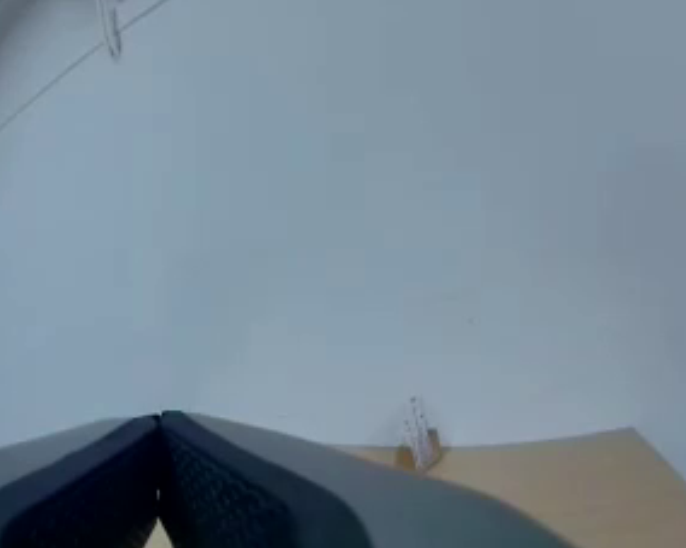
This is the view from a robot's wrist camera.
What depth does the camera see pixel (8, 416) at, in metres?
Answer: 1.032 metres
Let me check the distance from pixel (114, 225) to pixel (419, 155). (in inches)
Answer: 32.3 inches
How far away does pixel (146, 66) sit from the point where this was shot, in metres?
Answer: 0.882 metres
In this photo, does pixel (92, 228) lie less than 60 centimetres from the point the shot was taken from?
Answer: no
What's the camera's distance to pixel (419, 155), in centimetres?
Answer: 74.1 centimetres
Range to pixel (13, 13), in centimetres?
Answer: 106.1 centimetres
